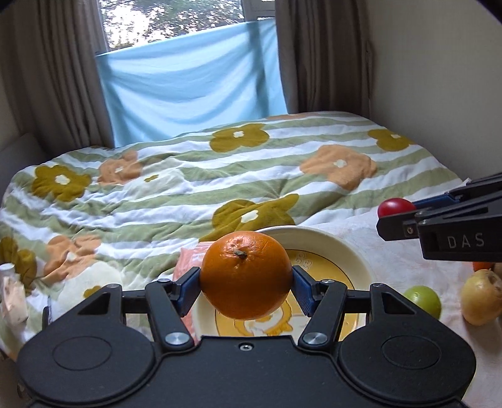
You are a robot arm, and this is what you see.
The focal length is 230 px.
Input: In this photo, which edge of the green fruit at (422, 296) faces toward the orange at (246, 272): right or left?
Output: left
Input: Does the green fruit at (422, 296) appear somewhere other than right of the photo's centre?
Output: no
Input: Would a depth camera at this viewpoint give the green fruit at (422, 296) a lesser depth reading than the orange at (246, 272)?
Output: no
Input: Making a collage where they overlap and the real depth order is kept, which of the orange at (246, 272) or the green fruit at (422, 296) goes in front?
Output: the orange
